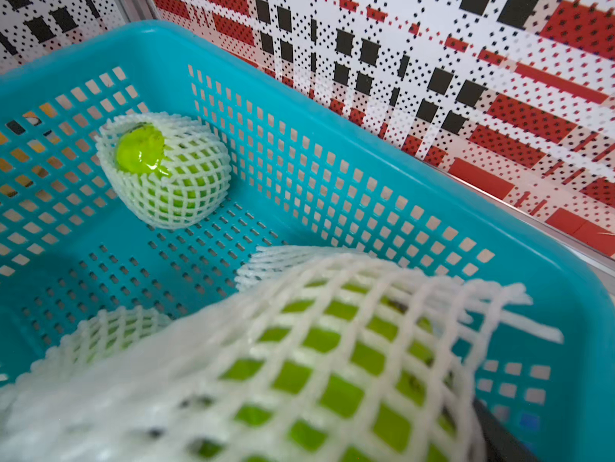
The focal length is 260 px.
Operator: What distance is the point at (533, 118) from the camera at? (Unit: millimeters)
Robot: About 224 mm.
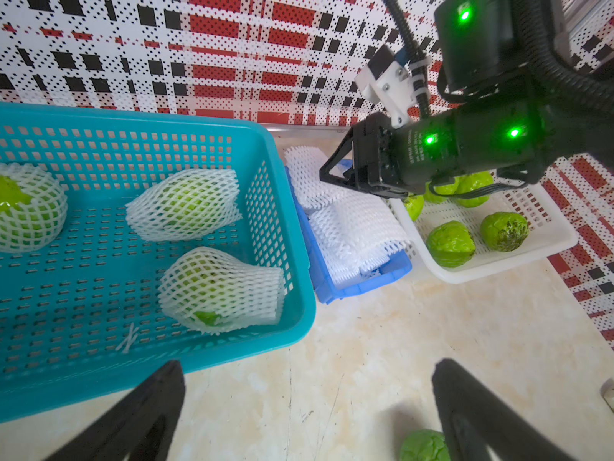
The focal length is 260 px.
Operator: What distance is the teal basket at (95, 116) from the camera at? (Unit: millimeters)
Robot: About 272 mm.
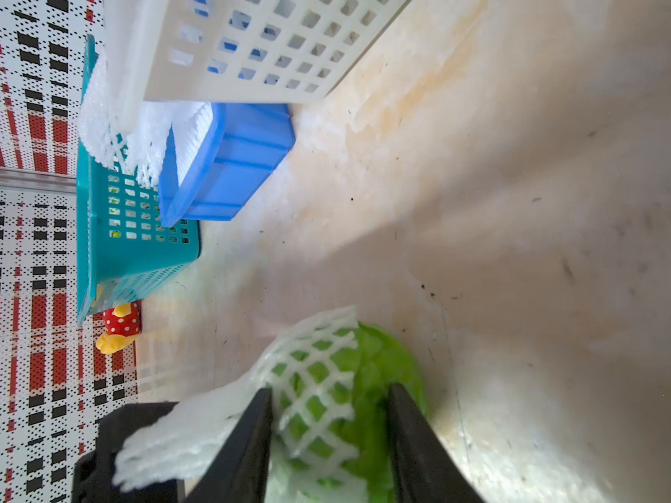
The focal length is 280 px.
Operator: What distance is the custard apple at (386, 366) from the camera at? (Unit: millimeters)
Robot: About 102 mm.
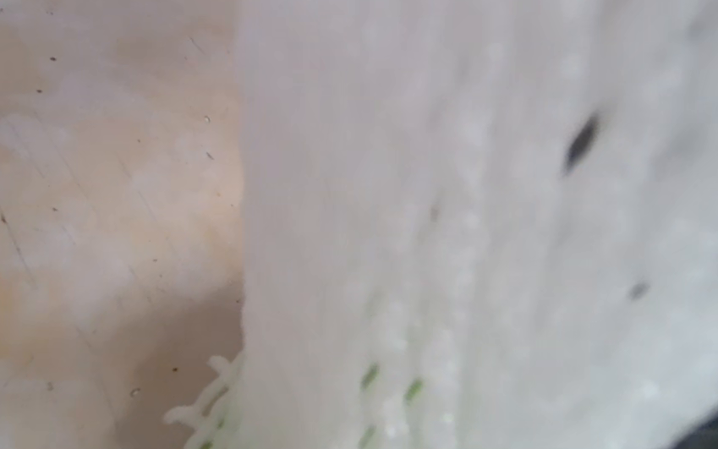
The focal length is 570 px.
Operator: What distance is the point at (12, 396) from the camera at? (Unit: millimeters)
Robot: About 134 mm.
